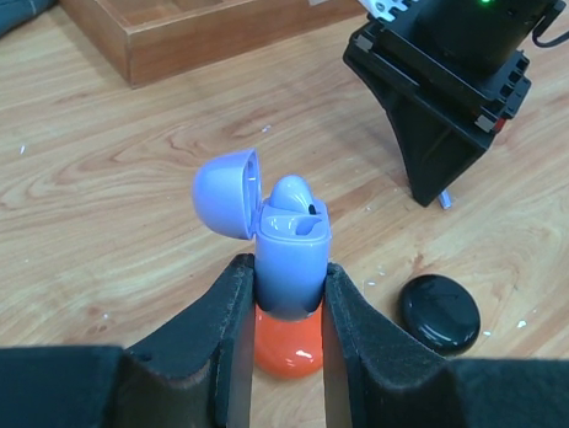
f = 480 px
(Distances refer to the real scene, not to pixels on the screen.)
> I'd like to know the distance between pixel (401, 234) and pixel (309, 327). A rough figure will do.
4 in
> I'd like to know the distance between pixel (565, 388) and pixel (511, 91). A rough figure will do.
11 in
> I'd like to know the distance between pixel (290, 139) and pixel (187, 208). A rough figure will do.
4 in
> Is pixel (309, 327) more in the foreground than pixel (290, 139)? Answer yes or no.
yes
